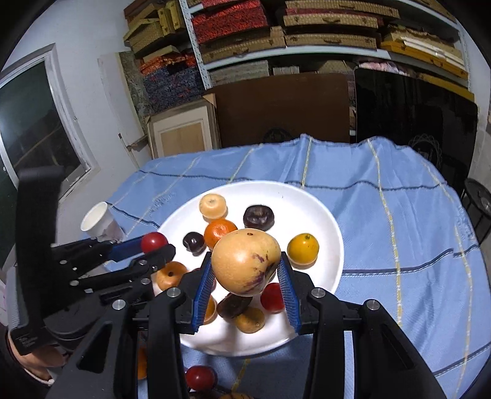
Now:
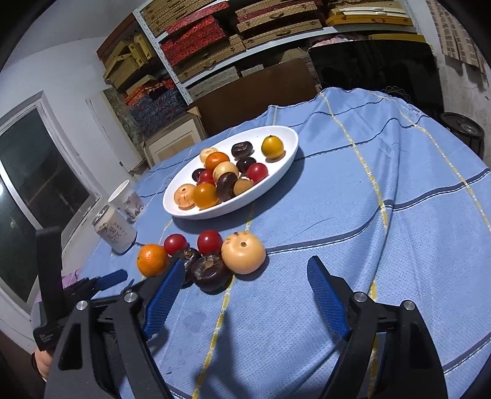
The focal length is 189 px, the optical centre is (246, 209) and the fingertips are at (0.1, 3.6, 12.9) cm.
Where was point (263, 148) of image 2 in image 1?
[291, 251]
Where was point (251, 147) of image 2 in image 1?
[272, 218]
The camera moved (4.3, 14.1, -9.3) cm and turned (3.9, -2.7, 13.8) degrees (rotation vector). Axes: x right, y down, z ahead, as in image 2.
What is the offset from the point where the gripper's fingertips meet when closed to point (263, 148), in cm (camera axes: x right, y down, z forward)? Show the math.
In image 1: (291, 251)
Lens distortion: small
Corrected for the turn = (291, 251) rotated by (-3.9, 2.7, -13.8) degrees = (312, 252)
Parallax in y = 252 - 148 = 104 px
Pixels from centre = 252 - 209 = 43 px
Depth = (focal length * move down - pixels from centre * move ahead) / parallax = (189 * 14.1 - 43 * (-9.3)) / 104 = (2664.9 - (-399.9)) / 104 = 3064.8 / 104 = 29.5 cm
Right of the camera ≈ 2.7 cm
Down from the camera ≈ -9.8 cm
Offset = (right, down, depth) - fingertips = (2.7, -9.8, 29.5) - (0.1, 3.6, 12.9) = (2.6, -13.4, 16.6) cm
Between the fingers? no
